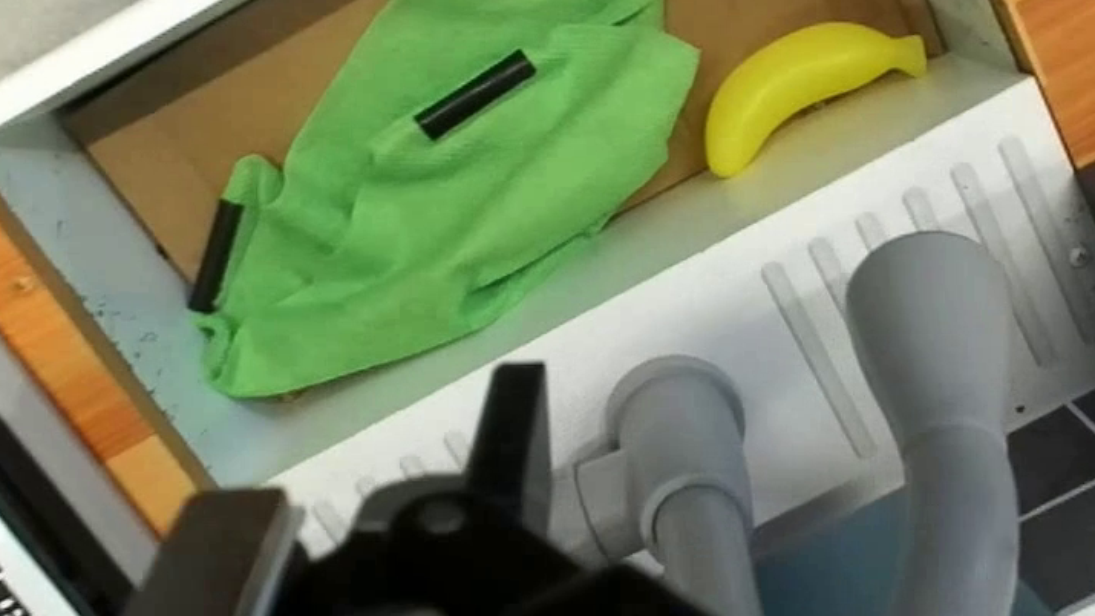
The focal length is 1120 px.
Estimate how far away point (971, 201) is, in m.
0.40
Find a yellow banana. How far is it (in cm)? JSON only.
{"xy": [815, 63], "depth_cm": 45.5}
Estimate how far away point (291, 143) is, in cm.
46.5
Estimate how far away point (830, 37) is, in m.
0.45
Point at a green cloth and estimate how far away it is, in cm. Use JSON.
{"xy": [406, 232], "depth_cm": 46.6}
